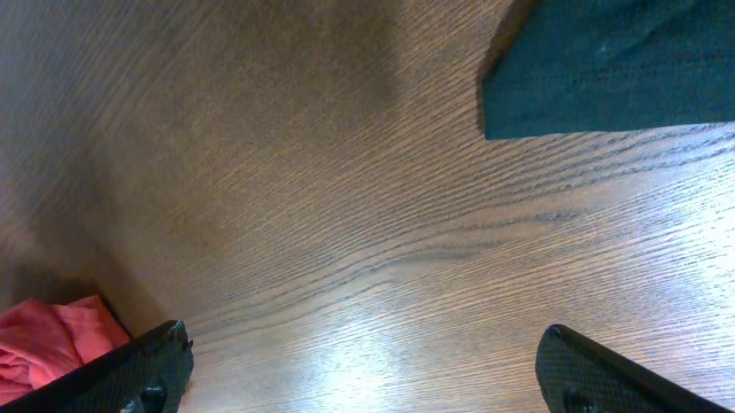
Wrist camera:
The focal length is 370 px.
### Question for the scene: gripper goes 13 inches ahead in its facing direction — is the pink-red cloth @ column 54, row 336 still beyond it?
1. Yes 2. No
2.

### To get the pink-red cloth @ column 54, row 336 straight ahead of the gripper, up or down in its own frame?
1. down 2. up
1.

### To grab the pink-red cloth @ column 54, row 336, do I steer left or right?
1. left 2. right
1.

